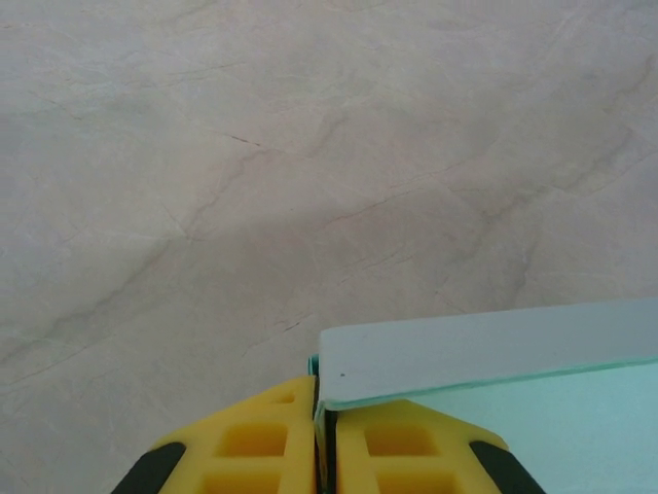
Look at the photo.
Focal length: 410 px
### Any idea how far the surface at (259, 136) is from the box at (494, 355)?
20 cm

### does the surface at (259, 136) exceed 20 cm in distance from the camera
yes

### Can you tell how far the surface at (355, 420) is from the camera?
7 cm

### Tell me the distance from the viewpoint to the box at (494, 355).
8 cm

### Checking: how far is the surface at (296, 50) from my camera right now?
27 cm

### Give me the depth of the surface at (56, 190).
21 cm

